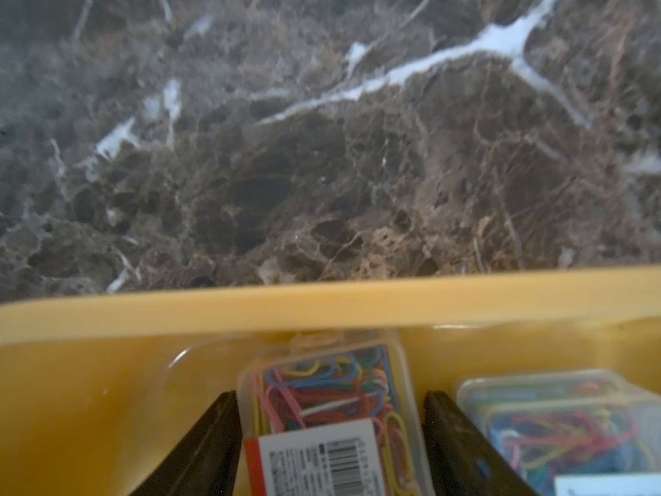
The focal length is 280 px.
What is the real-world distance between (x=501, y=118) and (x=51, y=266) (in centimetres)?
18.7

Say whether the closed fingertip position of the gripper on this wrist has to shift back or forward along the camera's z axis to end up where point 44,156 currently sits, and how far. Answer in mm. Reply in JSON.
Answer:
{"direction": "forward", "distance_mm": 22}

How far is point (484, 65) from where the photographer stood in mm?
106

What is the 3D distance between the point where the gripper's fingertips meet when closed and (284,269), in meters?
0.05

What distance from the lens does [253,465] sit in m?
0.07

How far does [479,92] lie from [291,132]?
74 millimetres

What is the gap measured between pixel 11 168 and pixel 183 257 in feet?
0.28

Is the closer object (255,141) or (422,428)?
(422,428)

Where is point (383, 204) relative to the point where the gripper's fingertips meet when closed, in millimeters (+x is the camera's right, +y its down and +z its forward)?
(20, -66, 10)

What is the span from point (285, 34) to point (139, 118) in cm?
6.8

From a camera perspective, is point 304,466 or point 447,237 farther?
point 447,237

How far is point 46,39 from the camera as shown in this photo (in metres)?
0.12

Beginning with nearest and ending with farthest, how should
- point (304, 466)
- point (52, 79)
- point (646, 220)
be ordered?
point (304, 466) → point (646, 220) → point (52, 79)

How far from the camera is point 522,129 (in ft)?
0.34

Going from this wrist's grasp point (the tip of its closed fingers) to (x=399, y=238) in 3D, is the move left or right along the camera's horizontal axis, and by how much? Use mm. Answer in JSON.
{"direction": "right", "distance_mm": 25}

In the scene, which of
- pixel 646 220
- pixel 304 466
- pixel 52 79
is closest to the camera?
pixel 304 466

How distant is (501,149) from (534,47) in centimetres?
4.0

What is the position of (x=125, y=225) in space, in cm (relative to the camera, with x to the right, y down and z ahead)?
(-8.3, -0.9, 11.3)

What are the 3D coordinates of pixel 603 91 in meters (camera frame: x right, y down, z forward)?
(0.102, -0.054, 0.103)

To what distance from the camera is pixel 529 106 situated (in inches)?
4.10

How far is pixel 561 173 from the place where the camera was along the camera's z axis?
102mm

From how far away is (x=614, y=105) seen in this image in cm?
10.2

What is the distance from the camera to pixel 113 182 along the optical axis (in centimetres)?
11.4

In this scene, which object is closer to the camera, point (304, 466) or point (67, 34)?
point (304, 466)

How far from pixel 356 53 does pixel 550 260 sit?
10.4cm

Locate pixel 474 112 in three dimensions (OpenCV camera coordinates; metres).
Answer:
(0.055, -0.048, 0.106)

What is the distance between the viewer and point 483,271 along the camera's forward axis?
0.10 meters
